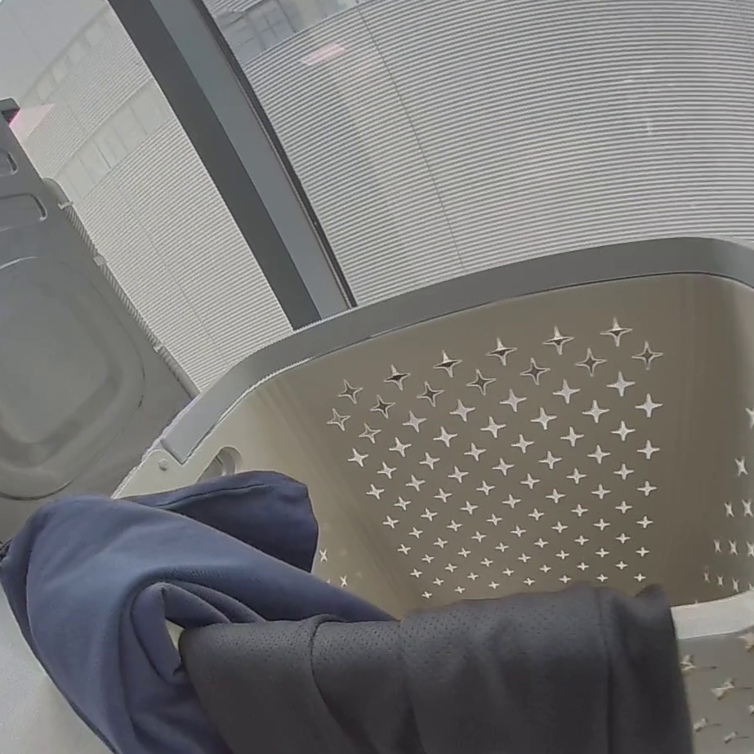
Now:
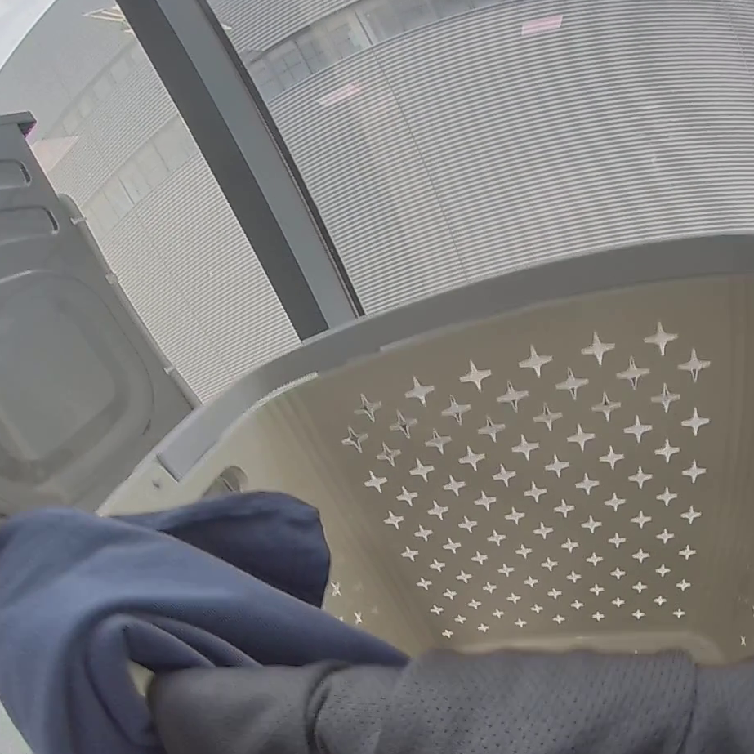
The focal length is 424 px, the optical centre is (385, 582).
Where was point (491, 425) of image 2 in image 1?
[461, 407]
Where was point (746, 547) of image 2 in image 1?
[697, 519]
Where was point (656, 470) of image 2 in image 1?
[613, 448]
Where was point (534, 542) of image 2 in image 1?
[504, 511]
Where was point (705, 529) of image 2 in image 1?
[660, 501]
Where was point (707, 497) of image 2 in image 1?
[661, 473]
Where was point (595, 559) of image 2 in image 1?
[560, 527]
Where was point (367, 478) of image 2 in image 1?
[350, 455]
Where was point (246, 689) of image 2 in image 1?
[258, 639]
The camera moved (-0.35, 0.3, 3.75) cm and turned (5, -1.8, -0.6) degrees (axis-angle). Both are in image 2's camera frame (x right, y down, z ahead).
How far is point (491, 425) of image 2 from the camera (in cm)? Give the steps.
Match in image 1: (461, 407)
Lens distortion: too large to triangulate
Estimated depth: about 28.3 cm
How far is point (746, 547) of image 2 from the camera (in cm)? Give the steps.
Match in image 1: (697, 519)
Lens distortion: too large to triangulate
Estimated depth: about 25.8 cm
